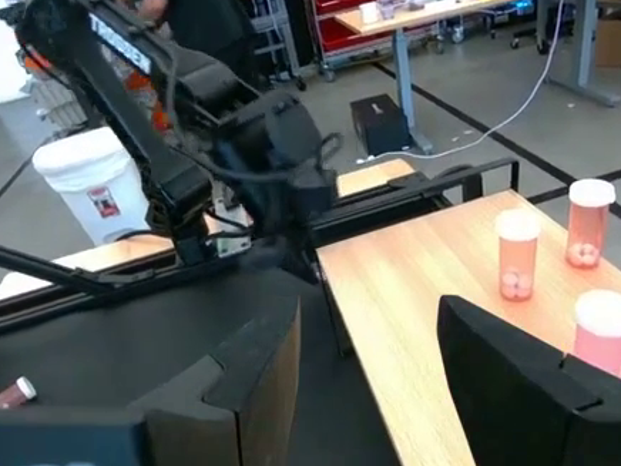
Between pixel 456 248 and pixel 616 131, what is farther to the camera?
pixel 616 131

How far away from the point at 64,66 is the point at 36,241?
104.06 inches

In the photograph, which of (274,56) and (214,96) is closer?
(214,96)

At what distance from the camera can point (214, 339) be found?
569mm

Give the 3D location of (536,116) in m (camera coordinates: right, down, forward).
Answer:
(1.415, -0.732, 2.834)

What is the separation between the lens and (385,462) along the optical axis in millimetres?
394

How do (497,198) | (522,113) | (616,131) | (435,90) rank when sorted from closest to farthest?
(497,198), (616,131), (522,113), (435,90)

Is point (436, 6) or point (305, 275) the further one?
point (436, 6)

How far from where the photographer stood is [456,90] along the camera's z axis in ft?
11.524

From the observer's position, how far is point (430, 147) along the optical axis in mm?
2753

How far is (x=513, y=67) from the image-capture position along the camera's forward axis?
3656 millimetres

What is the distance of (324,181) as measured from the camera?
19.35 inches

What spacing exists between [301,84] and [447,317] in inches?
177.84

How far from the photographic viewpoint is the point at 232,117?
46.0cm

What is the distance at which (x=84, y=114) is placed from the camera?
2463 millimetres

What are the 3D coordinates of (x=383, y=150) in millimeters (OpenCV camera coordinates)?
(460, -516, 2869)

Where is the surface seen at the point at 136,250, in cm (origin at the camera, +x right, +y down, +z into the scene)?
(-28.9, 2.8, 77.0)

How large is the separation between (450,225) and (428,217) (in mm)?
26

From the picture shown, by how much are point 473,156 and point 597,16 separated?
5.020 feet

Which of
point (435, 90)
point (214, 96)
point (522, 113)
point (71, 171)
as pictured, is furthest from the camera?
point (435, 90)

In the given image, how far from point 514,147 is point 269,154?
246.1cm

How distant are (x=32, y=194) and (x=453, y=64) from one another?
361.8 centimetres

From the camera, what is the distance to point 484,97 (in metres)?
3.284
